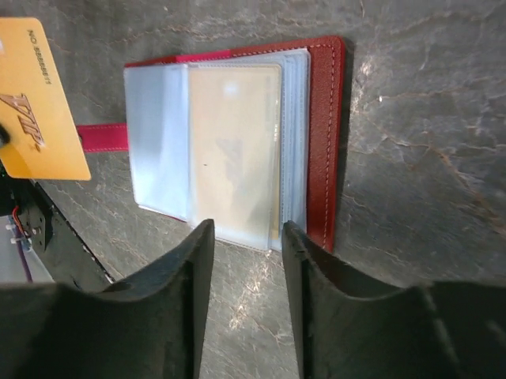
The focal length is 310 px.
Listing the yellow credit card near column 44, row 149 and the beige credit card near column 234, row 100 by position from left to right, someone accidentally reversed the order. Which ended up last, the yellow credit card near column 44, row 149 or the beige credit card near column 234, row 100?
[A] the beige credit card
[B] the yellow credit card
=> [B]
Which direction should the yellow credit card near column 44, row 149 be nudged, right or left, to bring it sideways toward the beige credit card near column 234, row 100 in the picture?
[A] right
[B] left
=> [A]
